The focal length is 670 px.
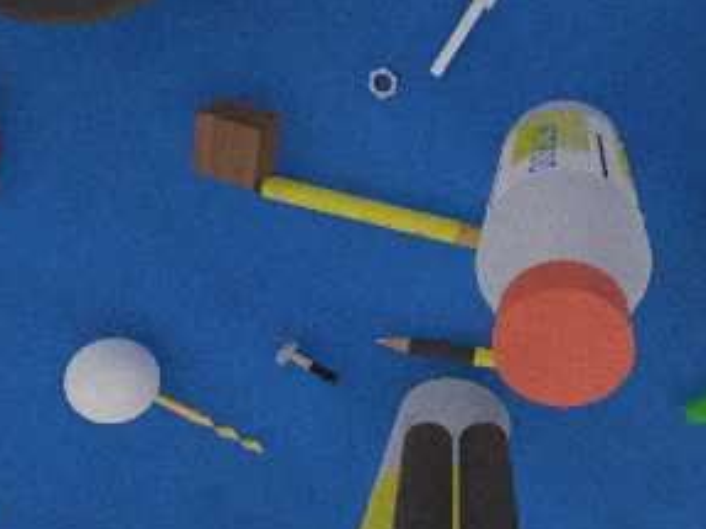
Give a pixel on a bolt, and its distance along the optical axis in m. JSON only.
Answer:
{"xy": [303, 360], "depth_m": 0.307}

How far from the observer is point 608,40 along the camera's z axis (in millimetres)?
222

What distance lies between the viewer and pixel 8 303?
351 mm

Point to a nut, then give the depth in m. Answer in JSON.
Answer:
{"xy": [377, 89], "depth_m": 0.247}

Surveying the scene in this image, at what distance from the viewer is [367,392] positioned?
31.8 cm

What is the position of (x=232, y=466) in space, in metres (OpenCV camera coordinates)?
(-0.063, 0.109, 0.365)

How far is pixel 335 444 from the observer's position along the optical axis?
33.9cm

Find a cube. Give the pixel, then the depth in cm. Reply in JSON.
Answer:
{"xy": [237, 141], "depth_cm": 25.1}

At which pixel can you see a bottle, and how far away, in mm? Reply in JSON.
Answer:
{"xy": [564, 257], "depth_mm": 143}

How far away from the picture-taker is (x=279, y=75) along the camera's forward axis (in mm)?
260

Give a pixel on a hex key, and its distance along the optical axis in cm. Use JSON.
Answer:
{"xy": [466, 20], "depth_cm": 22.6}

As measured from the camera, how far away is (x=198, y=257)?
0.31 m

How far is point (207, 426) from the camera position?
1.168ft

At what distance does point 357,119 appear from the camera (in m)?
0.26

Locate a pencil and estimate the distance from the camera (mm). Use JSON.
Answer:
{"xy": [441, 350], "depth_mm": 286}

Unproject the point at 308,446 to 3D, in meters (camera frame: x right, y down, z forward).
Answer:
(-0.022, 0.094, 0.344)
